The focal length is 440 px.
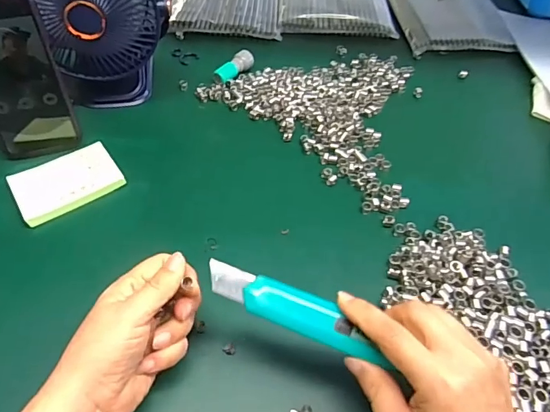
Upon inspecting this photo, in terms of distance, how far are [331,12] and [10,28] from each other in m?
0.466

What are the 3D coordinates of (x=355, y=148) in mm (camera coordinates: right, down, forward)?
(91, -65, 488)

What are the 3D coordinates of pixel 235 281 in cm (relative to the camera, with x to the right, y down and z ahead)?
(-2.6, 5.0, 29.6)

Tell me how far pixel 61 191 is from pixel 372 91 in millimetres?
387

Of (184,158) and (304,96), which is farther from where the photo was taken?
(304,96)

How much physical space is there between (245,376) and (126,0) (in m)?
0.398

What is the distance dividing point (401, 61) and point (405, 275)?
0.369 metres

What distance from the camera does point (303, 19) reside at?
668 mm

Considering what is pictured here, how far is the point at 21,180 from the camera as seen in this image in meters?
0.439

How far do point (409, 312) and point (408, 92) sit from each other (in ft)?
1.258

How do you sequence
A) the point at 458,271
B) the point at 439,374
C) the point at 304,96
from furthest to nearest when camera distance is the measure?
the point at 304,96 → the point at 458,271 → the point at 439,374

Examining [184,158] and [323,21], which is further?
[323,21]

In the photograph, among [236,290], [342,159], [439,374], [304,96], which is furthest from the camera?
[304,96]

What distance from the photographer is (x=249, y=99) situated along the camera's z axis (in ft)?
1.781

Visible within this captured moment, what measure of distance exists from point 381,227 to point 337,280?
0.076m

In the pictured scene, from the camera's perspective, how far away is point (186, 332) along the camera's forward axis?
31.6 cm

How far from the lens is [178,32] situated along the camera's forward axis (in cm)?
64.9

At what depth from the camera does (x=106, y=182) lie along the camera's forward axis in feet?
1.469

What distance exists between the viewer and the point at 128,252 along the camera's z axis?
0.401m

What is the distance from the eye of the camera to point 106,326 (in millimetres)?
272

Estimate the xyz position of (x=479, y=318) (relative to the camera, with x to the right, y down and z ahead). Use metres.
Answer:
(0.165, 0.090, 0.358)

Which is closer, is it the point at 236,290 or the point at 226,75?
the point at 236,290

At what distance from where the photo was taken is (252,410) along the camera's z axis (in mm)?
321
